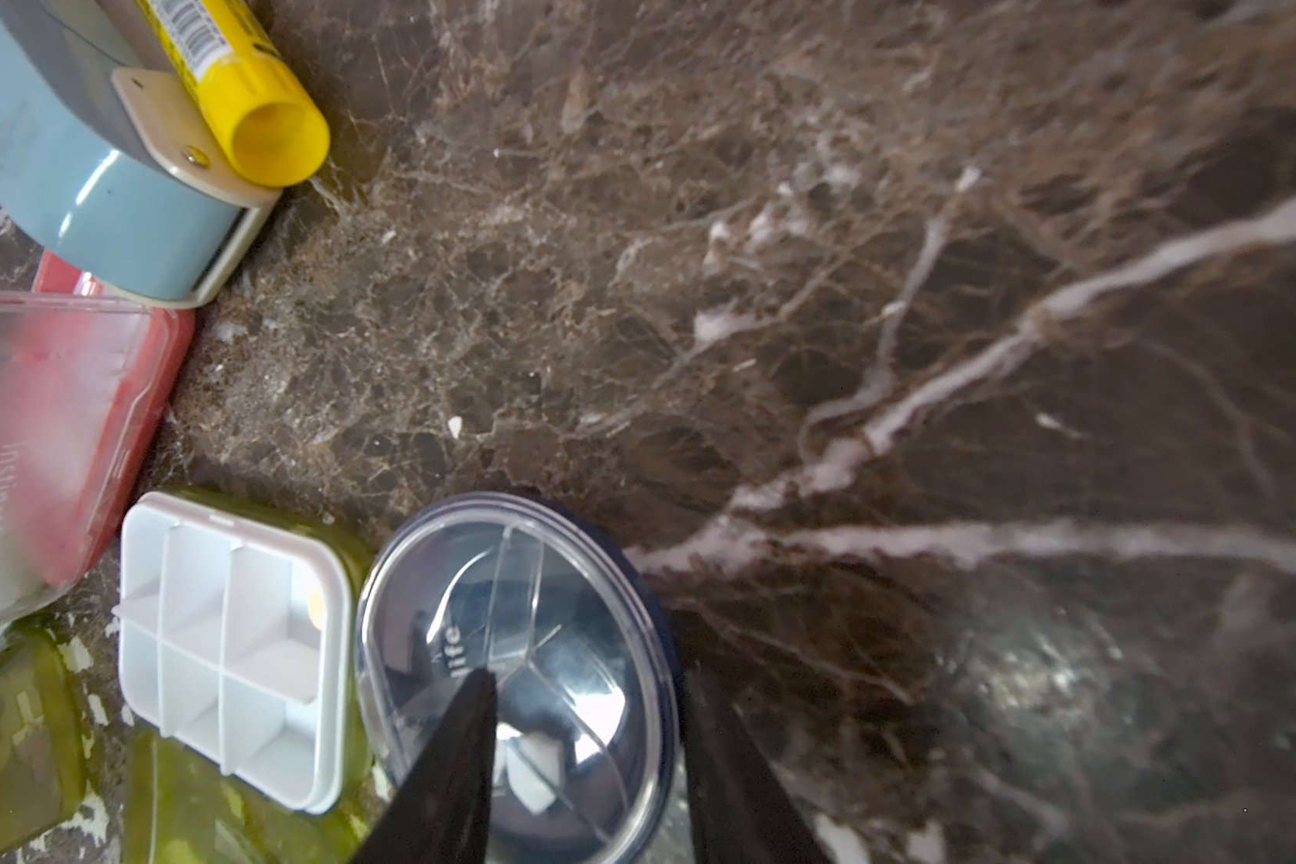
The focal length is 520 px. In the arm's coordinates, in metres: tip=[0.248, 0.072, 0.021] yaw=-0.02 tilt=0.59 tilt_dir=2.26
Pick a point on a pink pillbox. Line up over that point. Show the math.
Pink pillbox: pixel (162, 384)
Going straight down, the gripper lands at: (594, 691)
Error right in the image ≈ -0.151 m
Error up in the image ≈ 0.052 m
Image right, in the arm's axes = (cos(yaw), sin(yaw)) = (cos(-0.02), sin(-0.02)) = (1.000, -0.020)
Image up, in the arm's axes = (-sin(yaw), cos(yaw)) = (0.020, 1.000)
Move = error right × image right + error up × image up = -0.151 × (1.000, -0.020) + 0.052 × (0.020, 1.000) = (-0.150, 0.055) m
Goal = tip + move = (0.248, 0.072) + (-0.150, 0.055) = (0.098, 0.127) m
Distance to move = √((-0.150)² + 0.055²) = 0.160 m
Already lined up (within 0.02 m)? 0.160 ≥ 0.02, so no
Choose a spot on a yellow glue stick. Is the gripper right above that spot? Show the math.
Yellow glue stick: pixel (219, 48)
Going straight down, the gripper lands at: (594, 691)
Error right in the image ≈ -0.098 m
Error up in the image ≈ 0.129 m
Image right, in the arm's axes = (cos(yaw), sin(yaw)) = (cos(-0.02), sin(-0.02)) = (1.000, -0.020)
Image up, in the arm's axes = (-sin(yaw), cos(yaw)) = (0.020, 1.000)
Move = error right × image right + error up × image up = -0.098 × (1.000, -0.020) + 0.129 × (0.020, 1.000) = (-0.095, 0.131) m
Goal = tip + move = (0.248, 0.072) + (-0.095, 0.131) = (0.153, 0.203) m
Distance to move = √((-0.095)² + 0.131²) = 0.162 m
Lined up (within 0.02 m)? 0.162 ≥ 0.02, so no
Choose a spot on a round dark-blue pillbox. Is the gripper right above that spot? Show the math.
Round dark-blue pillbox: pixel (532, 579)
Going straight down, the gripper lands at: (594, 691)
Error right in the image ≈ -0.013 m
Error up in the image ≈ 0.019 m
Image right, in the arm's axes = (cos(yaw), sin(yaw)) = (cos(-0.02), sin(-0.02)) = (1.000, -0.020)
Image up, in the arm's axes = (-sin(yaw), cos(yaw)) = (0.020, 1.000)
Move = error right × image right + error up × image up = -0.013 × (1.000, -0.020) + 0.019 × (0.020, 1.000) = (-0.013, 0.019) m
Goal = tip + move = (0.248, 0.072) + (-0.013, 0.019) = (0.235, 0.091) m
Distance to move = √((-0.013)² + 0.019²) = 0.023 m
Lined up (within 0.02 m)? 0.023 ≥ 0.02, so no
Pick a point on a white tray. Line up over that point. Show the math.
White tray: pixel (226, 634)
Going straight down, the gripper lands at: (594, 691)
Error right in the image ≈ -0.102 m
Error up in the image ≈ -0.008 m, ignoring height (the point only appears above the landing spot because of the viewpoint)
Image right, in the arm's axes = (cos(yaw), sin(yaw)) = (cos(-0.02), sin(-0.02)) = (1.000, -0.020)
Image up, in the arm's axes = (-sin(yaw), cos(yaw)) = (0.020, 1.000)
Move = error right × image right + error up × image up = -0.102 × (1.000, -0.020) + (-0.008) × (0.020, 1.000) = (-0.102, -0.006) m
Goal = tip + move = (0.248, 0.072) + (-0.102, -0.006) = (0.146, 0.066) m
Distance to move = √((-0.102)² + (-0.006)²) = 0.102 m
Already lined up (within 0.02 m)? 0.102 ≥ 0.02, so no
